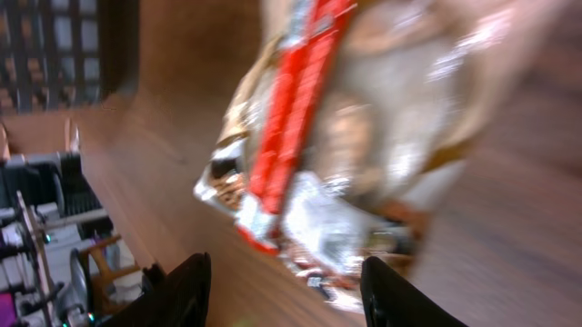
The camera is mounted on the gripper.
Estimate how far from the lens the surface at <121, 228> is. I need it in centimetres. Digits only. 51.7
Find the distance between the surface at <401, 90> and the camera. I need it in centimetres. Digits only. 12.5
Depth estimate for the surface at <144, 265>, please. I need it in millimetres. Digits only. 460
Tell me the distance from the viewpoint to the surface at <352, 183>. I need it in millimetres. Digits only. 141
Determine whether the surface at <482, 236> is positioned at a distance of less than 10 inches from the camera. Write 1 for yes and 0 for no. 1
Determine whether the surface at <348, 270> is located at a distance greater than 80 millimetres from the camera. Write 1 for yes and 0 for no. 1
